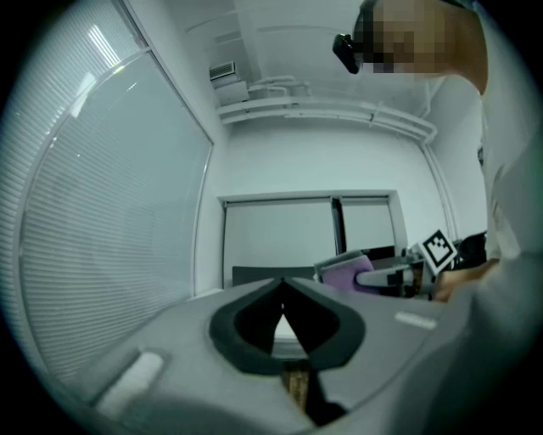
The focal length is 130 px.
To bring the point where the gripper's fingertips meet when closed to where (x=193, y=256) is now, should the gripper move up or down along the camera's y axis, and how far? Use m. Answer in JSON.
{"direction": "down", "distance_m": 0.331}

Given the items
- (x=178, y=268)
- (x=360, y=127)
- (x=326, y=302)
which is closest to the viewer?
(x=326, y=302)

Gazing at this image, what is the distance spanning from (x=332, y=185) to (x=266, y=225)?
86.1cm

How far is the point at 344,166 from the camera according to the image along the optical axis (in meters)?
1.362

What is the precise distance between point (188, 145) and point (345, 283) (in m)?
1.487

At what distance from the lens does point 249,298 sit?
73 millimetres

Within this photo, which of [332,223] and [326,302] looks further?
[332,223]

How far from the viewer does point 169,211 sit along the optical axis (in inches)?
33.47

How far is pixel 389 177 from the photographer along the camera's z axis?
4.106 feet

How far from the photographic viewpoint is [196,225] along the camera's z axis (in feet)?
3.775

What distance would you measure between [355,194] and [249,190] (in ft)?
4.127

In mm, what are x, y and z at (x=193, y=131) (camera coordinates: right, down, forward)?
(-831, -860, 1026)

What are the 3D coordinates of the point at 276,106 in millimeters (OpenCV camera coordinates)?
(13, -1463, 1405)

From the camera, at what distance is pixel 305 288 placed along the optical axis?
8.6 centimetres

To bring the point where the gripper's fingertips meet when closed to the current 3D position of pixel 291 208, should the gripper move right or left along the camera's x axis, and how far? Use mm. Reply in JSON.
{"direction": "right", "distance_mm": 182}

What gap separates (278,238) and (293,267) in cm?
37.8

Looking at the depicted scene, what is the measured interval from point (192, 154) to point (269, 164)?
865mm

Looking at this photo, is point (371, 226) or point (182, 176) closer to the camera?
point (182, 176)

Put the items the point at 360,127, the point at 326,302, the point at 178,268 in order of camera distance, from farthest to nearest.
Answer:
the point at 360,127, the point at 178,268, the point at 326,302

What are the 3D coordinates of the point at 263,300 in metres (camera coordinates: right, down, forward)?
(-0.008, 0.058, 0.079)

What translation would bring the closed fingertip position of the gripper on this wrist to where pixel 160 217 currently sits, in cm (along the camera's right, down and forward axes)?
(-85.9, -4.7, 65.9)

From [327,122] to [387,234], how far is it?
1.744 m

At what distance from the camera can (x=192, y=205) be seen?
1.109 m

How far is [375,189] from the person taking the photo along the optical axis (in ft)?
4.112

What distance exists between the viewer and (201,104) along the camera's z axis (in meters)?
1.047

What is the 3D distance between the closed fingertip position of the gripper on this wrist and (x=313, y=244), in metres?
1.336

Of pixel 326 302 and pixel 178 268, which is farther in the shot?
pixel 178 268
